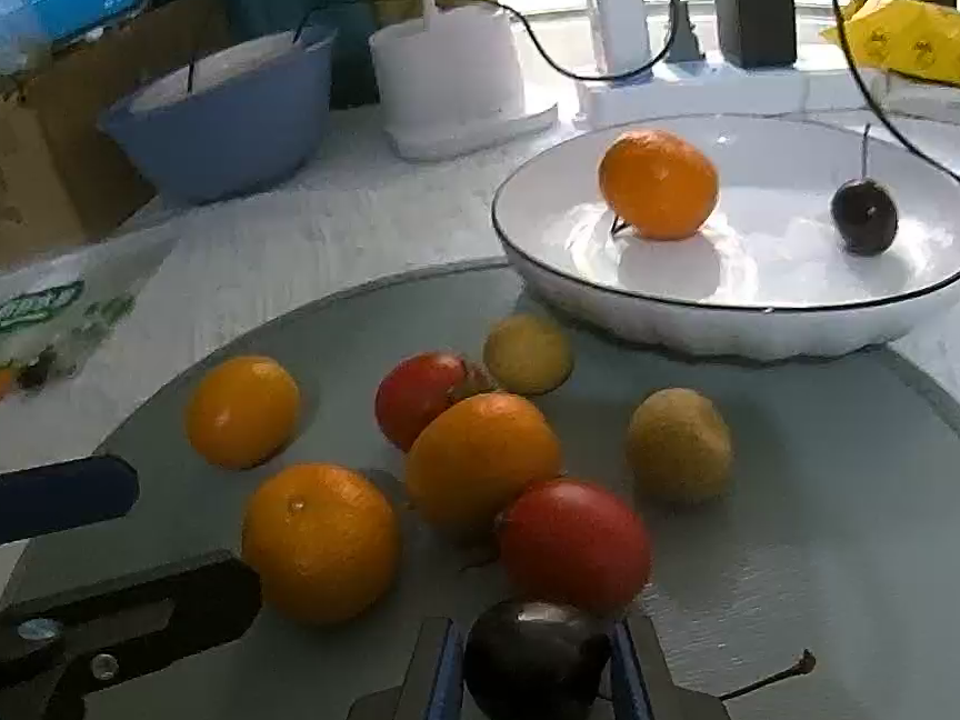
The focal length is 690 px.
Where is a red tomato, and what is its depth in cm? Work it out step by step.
Pixel: (571, 539)
Opposite edges: (499, 525), (650, 562)
Apparent size = sqrt((650 - 499)^2 + (562 - 525)^2) = 155 px
Physical size ≈ 3.2 cm
Depth = focal length * physical size / apparent size = 690 * 3.2 / 155 = 14.2 cm
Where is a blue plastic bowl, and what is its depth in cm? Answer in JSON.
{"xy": [250, 123], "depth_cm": 33.1}
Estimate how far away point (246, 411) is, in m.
0.187
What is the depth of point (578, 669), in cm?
11.5
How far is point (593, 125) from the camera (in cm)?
35.7
